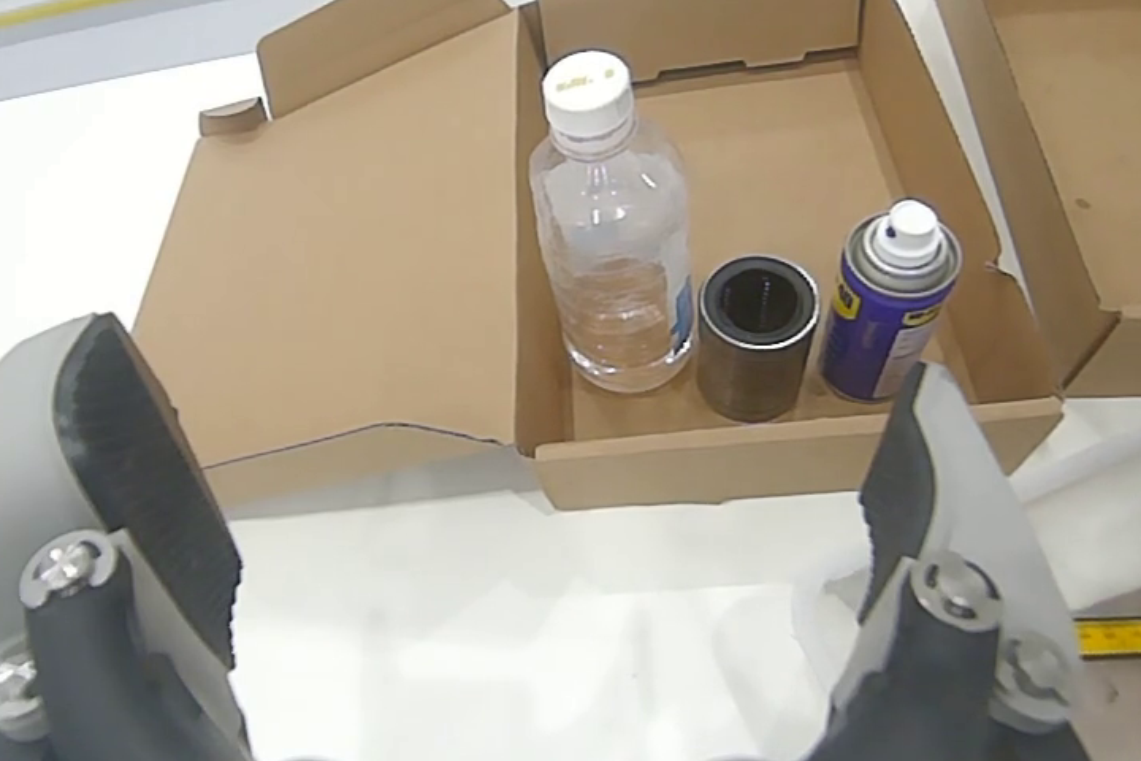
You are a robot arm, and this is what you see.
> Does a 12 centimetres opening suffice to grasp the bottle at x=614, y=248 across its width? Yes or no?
yes
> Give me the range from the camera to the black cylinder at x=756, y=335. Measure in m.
Close to 0.317 metres.
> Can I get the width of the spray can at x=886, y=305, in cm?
4.3 centimetres wide.
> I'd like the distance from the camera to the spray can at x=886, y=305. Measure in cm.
Maybe 29.6 centimetres.
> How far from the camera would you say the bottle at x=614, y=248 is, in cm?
I'd estimate 30.7 centimetres.
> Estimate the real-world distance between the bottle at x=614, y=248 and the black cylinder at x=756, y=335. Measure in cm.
Around 7.1 centimetres.
